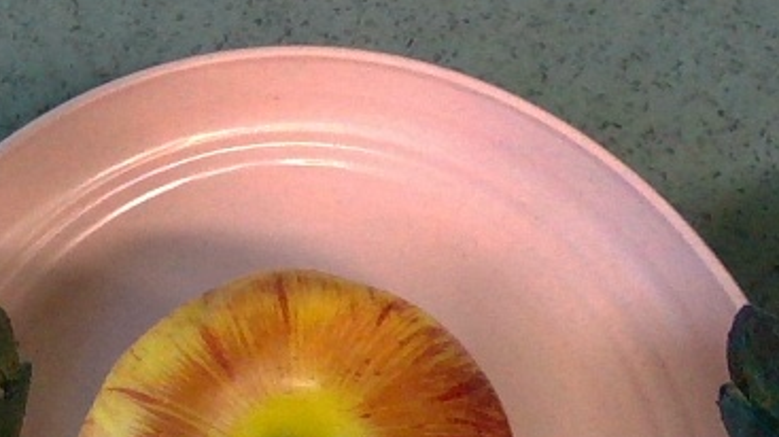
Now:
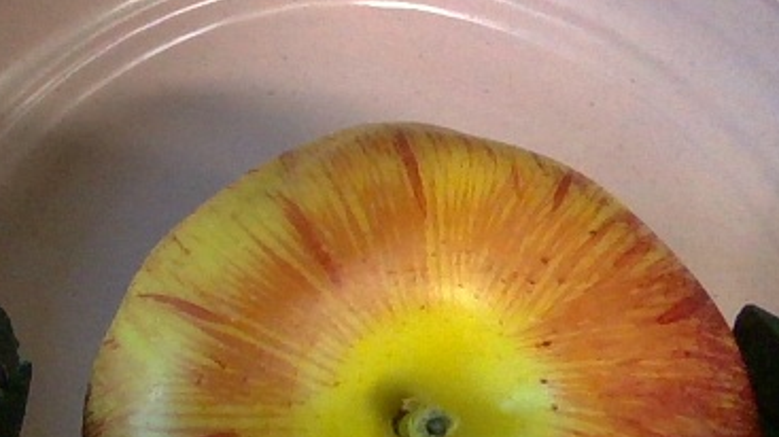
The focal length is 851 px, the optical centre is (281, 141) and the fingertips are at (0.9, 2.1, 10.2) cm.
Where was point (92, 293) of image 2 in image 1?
[81, 390]
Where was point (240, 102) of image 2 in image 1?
[196, 242]
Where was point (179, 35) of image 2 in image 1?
[150, 191]
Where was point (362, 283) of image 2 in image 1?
[248, 378]
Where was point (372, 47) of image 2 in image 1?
[299, 196]
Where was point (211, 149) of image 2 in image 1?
[173, 278]
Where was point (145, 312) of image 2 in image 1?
[111, 400]
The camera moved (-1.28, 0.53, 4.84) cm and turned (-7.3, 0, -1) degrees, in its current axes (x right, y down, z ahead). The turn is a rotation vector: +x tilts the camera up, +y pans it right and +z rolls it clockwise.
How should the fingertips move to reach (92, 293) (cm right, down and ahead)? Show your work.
In image 1: (81, 390)
Lens distortion: small, but the point shifts too little to triangulate reliably
Estimated depth ~ 14.1 cm
Right of the camera = (x - centre x) * depth / focal length = (92 - 281) * 14.1 / 851 = -3.1 cm
Down from the camera = (y - centre y) * depth / focal length = (293 - 141) * 14.1 / 851 = 2.5 cm
From the fingertips = (right, down, depth) - fingertips = (-3.1, 2.5, 14.1) - (0.9, 2.1, 10.2) = (-4.0, 0.4, 3.9) cm
Between the fingers? no
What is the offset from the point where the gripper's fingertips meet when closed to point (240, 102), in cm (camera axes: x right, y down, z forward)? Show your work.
In image 1: (196, 242)
Lens distortion: small
With the camera's turn undone = (196, 242) rotated by (7.3, 0, 1) degrees = (196, 132)
Disparity in x = 196 - 240 = -44 px
Pixels from centre = 196 - 281 = -85 px
Depth = (focal length * move right - pixels from centre * move ahead) / disparity = (851 * (-1.28) - (-85) * 4.84) / (-44) = (-1089.28 - (-411.4)) / (-44) = -677.88 / (-44) = 15.4 cm
Right of the camera = (x - centre x) * depth / focal length = (240 - 281) * 15.4 / 851 = -0.7 cm
Down from the camera = (y - centre y) * depth / focal length = (102 - 141) * 15.4 / 851 = -0.7 cm
From the fingertips = (right, down, depth) - fingertips = (-0.7, -0.7, 15.4) - (0.9, 2.1, 10.2) = (-1.6, -2.8, 5.2) cm
Between the fingers? no
